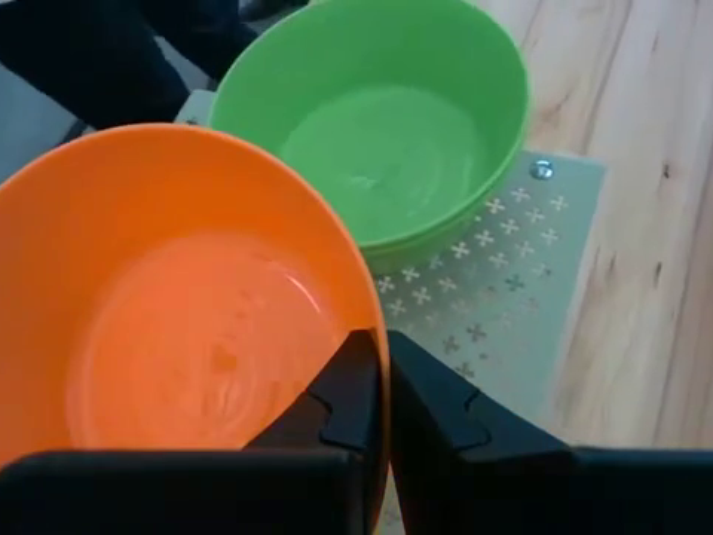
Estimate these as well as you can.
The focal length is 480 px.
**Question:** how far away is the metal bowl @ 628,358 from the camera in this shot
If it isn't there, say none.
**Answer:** none

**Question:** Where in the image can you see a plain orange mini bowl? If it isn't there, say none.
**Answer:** 124,327

